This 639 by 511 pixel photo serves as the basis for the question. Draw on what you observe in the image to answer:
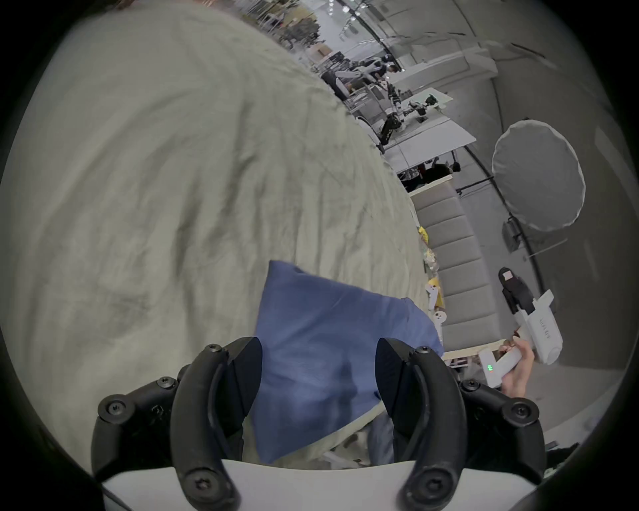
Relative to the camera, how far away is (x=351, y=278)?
24.8cm

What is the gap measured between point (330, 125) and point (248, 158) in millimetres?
349

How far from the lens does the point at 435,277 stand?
839mm

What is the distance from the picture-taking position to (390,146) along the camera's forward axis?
3.142 meters

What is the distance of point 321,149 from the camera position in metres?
0.307

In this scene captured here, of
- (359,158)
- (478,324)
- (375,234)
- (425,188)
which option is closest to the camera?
(375,234)

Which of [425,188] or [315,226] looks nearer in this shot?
[315,226]

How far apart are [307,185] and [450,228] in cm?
117.7

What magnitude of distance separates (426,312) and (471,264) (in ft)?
1.742

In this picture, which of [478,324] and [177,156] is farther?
[478,324]

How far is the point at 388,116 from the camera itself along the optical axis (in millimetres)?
2286

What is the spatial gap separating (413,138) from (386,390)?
12.893 ft

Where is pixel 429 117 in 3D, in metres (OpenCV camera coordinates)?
(2.249, -2.840, 2.754)

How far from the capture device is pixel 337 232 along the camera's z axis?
0.836 ft

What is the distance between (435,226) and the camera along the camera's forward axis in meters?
1.108

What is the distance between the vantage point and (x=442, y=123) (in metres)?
2.431

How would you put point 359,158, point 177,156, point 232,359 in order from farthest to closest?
point 359,158
point 177,156
point 232,359

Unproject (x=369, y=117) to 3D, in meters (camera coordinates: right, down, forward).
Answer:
(1.225, -3.444, 3.769)

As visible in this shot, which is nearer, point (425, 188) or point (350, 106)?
point (425, 188)

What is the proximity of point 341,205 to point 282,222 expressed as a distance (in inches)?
5.71

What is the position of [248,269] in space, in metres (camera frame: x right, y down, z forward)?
(-0.053, 0.010, 0.135)

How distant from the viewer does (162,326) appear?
0.246 feet

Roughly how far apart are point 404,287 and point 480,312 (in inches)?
29.44
